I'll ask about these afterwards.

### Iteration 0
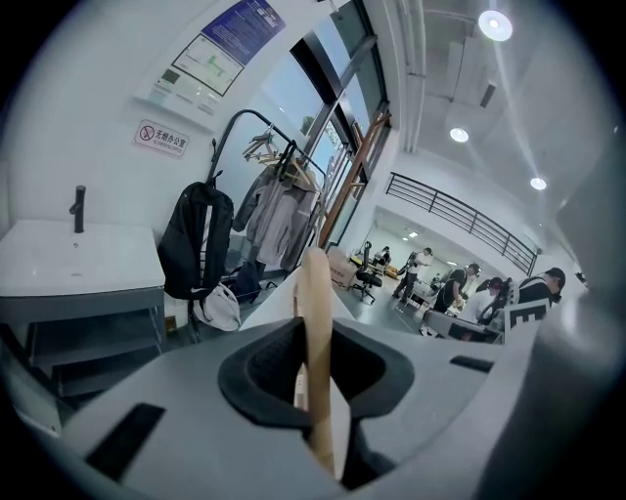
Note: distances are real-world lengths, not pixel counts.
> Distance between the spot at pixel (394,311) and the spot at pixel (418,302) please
1.66 m
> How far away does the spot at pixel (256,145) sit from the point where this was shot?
0.78 m

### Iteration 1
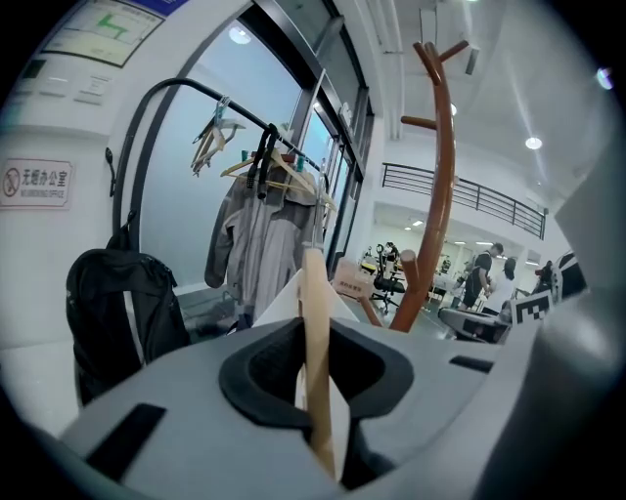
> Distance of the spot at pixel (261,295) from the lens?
0.69 m
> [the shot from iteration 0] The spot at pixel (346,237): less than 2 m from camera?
nope
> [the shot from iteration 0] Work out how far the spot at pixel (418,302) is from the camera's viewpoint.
3.95 m
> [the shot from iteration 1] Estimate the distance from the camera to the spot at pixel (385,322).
2.09 m
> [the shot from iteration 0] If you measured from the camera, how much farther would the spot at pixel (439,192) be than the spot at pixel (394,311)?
0.63 m
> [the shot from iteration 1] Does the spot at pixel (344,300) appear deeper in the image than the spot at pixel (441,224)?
yep
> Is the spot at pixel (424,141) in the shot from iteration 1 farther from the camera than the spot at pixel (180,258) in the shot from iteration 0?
yep
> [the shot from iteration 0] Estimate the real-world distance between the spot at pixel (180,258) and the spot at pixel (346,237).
3.85 m
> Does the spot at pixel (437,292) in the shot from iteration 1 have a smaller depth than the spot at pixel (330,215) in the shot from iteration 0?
nope
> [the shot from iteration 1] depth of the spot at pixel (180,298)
0.74 m
